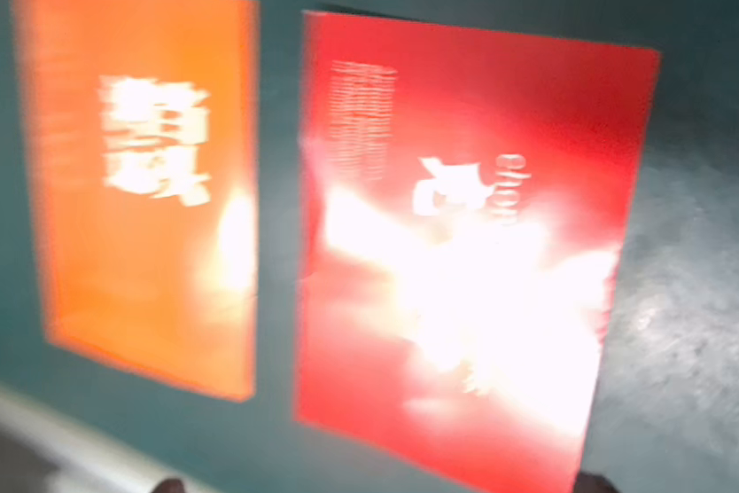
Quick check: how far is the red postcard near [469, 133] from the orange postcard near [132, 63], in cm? 13.1 centimeters.
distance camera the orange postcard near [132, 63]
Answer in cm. 22.9 centimeters.
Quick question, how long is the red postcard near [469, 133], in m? 0.146 meters.
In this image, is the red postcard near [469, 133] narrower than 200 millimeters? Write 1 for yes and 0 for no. 1
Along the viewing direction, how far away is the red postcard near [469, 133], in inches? 7.4 inches.
